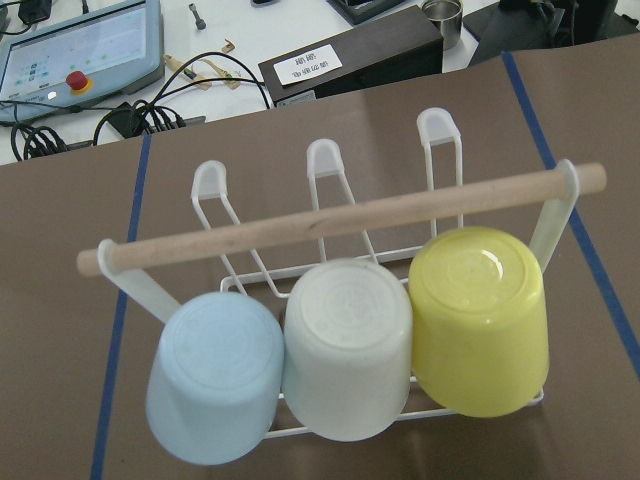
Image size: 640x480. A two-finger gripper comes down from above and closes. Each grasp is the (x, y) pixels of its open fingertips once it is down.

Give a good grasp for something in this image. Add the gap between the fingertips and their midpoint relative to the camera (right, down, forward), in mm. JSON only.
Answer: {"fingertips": [[296, 200], [365, 180]], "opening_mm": 44, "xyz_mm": [6, -30, 284]}

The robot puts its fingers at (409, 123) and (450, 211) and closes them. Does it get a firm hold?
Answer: Yes

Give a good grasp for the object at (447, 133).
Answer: [[401, 166], [473, 156]]

